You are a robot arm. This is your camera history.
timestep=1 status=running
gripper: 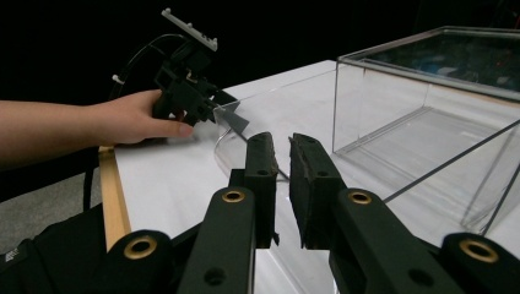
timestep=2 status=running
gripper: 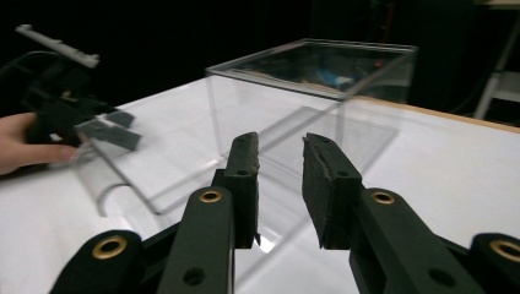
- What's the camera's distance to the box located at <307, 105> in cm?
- roughly 22.8 centimetres
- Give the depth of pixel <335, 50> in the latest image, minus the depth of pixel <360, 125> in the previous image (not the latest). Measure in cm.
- 7.9 centimetres
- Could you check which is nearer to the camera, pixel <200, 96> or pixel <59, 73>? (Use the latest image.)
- pixel <59, 73>
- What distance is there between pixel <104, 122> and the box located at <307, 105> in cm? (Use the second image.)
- roughly 25.6 centimetres
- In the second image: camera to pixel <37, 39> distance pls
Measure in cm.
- roughly 29.3 centimetres
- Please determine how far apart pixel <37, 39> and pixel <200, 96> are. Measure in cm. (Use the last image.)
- roughly 27.2 centimetres
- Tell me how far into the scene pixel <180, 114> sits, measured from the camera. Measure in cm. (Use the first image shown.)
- roughly 40.3 centimetres
